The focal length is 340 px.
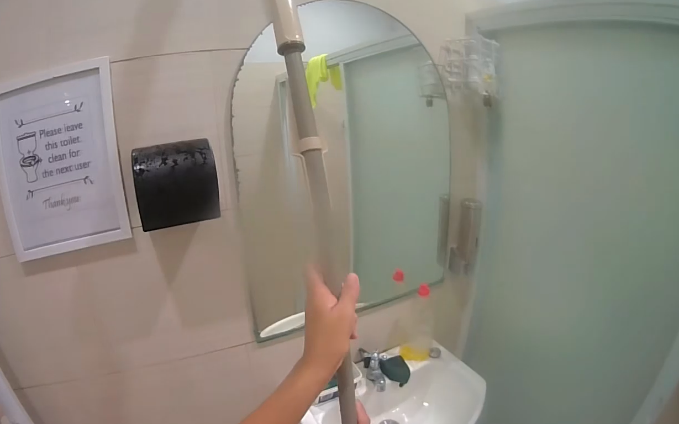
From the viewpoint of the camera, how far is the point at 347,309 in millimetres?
364

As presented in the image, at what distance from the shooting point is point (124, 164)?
1.611 ft

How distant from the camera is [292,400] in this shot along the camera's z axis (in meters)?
0.322

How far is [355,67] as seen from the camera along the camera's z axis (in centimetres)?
137.8

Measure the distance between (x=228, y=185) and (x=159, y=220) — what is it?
7.04 inches

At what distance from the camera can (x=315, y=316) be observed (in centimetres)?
36.0

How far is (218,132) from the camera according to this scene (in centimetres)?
57.1

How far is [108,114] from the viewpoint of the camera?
0.460 m

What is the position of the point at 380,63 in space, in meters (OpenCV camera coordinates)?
(0.165, -0.543, 1.166)

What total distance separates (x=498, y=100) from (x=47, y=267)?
1.134 m

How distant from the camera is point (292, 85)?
1.315ft

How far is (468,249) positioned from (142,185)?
2.769 ft

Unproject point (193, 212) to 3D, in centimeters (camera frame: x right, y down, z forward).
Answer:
(-20.9, -0.2, 45.9)

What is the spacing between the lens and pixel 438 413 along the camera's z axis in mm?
765

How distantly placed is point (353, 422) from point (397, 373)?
494mm

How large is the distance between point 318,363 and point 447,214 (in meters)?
0.706

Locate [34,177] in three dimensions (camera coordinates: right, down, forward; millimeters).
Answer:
(-506, -76, 401)

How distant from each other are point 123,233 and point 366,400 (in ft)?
2.337
